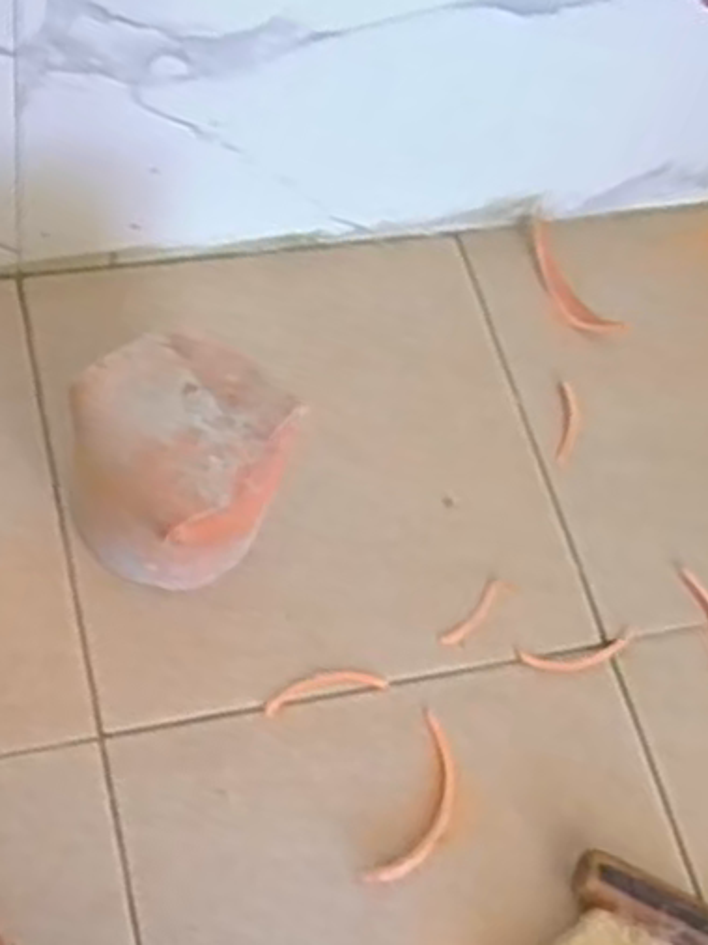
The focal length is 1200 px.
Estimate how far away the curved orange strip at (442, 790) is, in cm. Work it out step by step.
Edge pixels: (434, 712), (370, 882)
Actual size ≈ 9.6 cm
Size in the image = sqrt((434 - 370)^2 + (882 - 712)^2) = 182 px
Depth = focal length * actual size / size in the image = 1200 * 9.6 / 182 = 63.3 cm
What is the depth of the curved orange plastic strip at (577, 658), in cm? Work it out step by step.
Edge pixels: (516, 657), (633, 637)
Actual size ≈ 6.7 cm
Size in the image = sqrt((633 - 516)^2 + (657 - 637)^2) = 119 px
Depth = focal length * actual size / size in the image = 1200 * 6.7 / 119 = 67.6 cm
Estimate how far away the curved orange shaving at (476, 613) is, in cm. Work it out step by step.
Edge pixels: (503, 581), (446, 645)
Actual size ≈ 5.0 cm
Size in the image = sqrt((503 - 446)^2 + (645 - 581)^2) = 86 px
Depth = focal length * actual size / size in the image = 1200 * 5.0 / 86 = 69.8 cm
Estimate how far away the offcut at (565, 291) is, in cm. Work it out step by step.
Edge pixels: (529, 220), (615, 331)
Actual size ≈ 9.3 cm
Size in the image = sqrt((615 - 529)^2 + (331 - 220)^2) = 140 px
Depth = focal length * actual size / size in the image = 1200 * 9.3 / 140 = 79.7 cm
